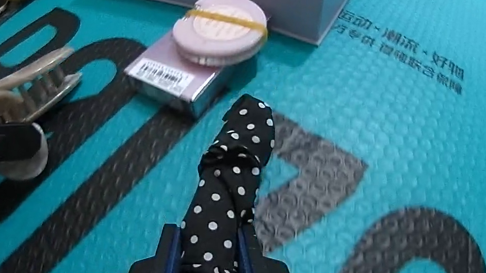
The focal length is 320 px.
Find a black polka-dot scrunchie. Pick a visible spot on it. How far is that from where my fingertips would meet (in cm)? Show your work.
Where the fingertips would meet: pixel (211, 236), depth ≈ 12.9 cm
Black polka-dot scrunchie: pixel (230, 166), depth ≈ 12.7 cm
Ahead = object depth - fingertip depth = 12.7 - 12.9 = -0.2 cm
Right of the fingertips ≈ 0.8 cm
Down from the fingertips ≈ -3.0 cm
Distance = √(ahead² + right² + down²) = √((-0.2)² + 0.8² + (-3.0)²) = 3.1 cm
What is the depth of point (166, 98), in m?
0.168
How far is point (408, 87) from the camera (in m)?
0.165
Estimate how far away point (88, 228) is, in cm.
13.9
